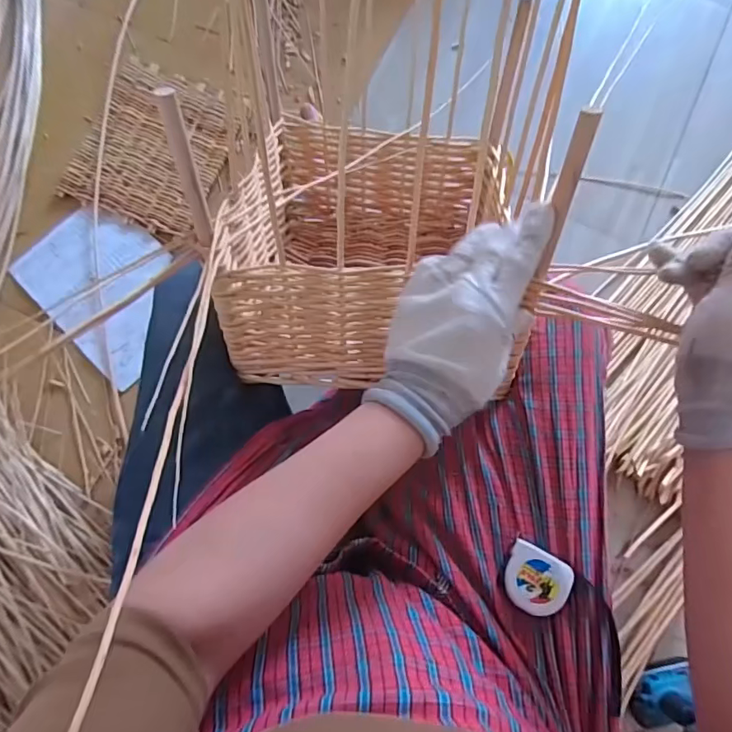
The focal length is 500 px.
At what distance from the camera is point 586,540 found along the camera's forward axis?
17.14 inches

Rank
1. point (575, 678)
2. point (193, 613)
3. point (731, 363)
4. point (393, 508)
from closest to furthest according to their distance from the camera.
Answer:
point (193, 613), point (731, 363), point (575, 678), point (393, 508)

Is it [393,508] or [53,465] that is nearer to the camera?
[393,508]

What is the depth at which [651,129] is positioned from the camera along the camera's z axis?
37.33 inches

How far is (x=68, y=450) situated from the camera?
2.656 ft

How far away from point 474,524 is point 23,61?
3.668 ft

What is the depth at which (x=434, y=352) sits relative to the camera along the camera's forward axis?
34.7 centimetres

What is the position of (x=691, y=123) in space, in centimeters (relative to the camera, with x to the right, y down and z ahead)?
(61.9, -46.2, 95.3)

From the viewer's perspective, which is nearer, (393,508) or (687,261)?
(687,261)

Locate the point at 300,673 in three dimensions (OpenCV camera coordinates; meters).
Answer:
(-0.043, 0.203, 0.331)

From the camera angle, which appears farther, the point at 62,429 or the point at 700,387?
the point at 62,429

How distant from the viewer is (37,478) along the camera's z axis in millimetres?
759

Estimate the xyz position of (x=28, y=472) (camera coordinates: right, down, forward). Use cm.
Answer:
(-51.1, 16.2, 75.8)

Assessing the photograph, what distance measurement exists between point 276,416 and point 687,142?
3.094ft

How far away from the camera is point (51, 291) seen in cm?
84.4

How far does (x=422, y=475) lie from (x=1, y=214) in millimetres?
872

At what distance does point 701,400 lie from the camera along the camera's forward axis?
1.079 ft

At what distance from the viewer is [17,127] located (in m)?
0.902

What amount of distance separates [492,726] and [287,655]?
0.454 feet

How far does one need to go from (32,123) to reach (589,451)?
1.058 metres

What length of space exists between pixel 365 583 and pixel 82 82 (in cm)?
101.2

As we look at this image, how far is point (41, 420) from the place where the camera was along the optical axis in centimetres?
81.1

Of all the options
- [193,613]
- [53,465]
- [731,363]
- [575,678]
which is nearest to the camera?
[193,613]
